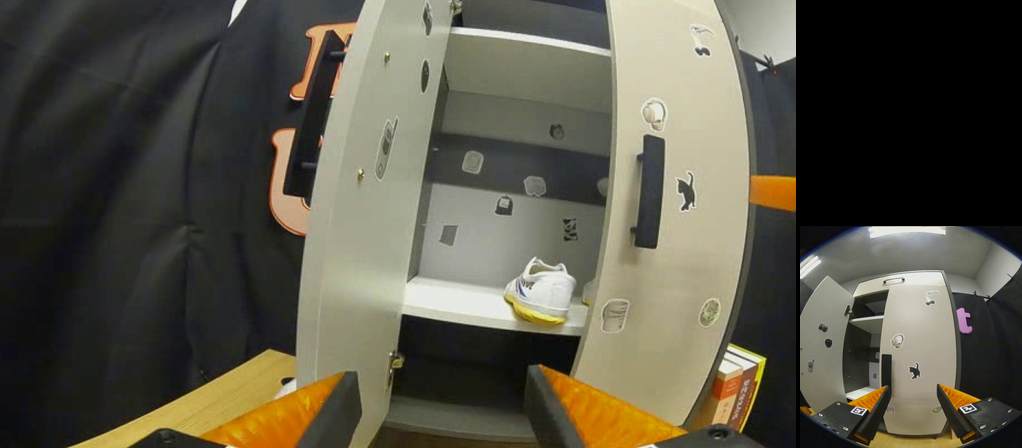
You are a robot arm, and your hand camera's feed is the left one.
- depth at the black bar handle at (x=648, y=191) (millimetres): 328
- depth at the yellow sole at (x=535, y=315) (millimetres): 390
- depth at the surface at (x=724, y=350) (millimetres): 287
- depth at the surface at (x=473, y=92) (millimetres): 681
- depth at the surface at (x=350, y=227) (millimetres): 224
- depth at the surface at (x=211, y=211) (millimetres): 893
